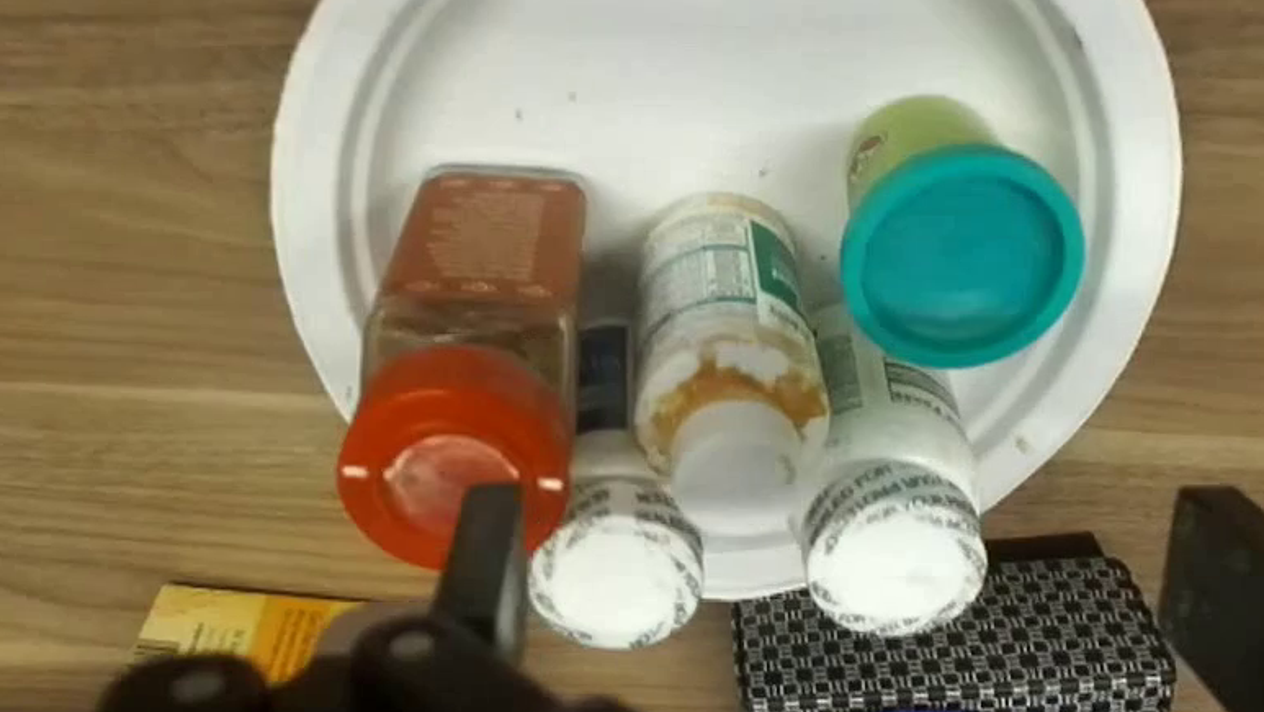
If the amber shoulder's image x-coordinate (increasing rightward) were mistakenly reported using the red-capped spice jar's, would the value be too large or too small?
too small
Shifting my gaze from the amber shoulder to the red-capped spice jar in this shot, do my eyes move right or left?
left
